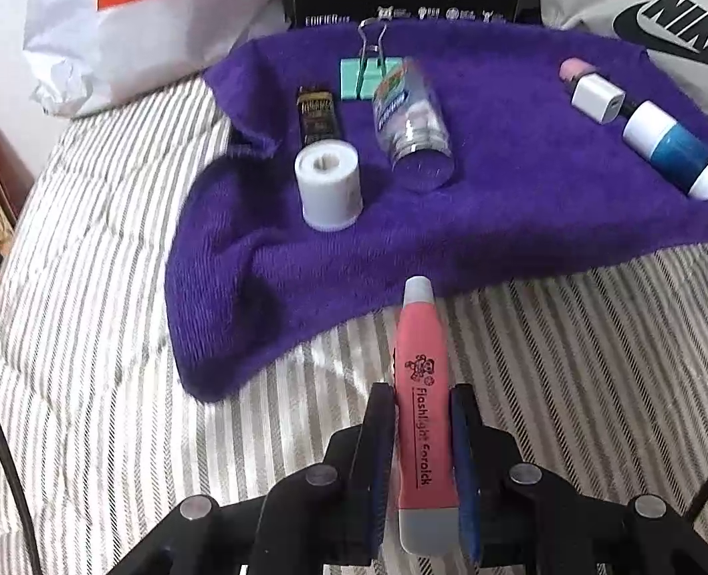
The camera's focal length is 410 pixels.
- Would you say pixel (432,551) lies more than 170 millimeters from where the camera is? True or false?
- false
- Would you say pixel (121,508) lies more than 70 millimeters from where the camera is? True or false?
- true
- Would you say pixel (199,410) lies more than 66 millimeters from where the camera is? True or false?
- true
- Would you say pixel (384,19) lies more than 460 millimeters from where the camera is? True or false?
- false
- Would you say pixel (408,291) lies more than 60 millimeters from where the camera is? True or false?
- true
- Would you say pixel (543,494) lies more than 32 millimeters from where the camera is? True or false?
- true
